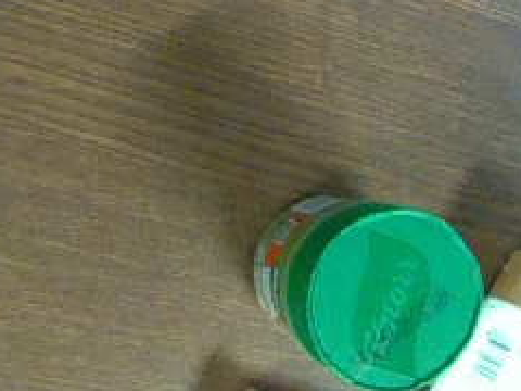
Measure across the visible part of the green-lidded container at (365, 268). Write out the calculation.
Physical size ≈ 6.4 cm
Edge pixels: (308, 350), (435, 216)
Size in the image = √((435 - 308)² + (350 - 216)²) = 185 px
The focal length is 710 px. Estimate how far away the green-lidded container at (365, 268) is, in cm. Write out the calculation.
Distance = focal length × physical size / size in the image = 710 × 6.4 / 185 = 24.6 cm
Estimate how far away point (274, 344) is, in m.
0.33
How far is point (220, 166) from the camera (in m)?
0.32
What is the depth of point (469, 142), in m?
0.34
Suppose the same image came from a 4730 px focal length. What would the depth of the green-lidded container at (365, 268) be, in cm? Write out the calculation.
Distance = focal length × physical size / size in the image = 4730 × 6.4 / 185 = 163.6 cm
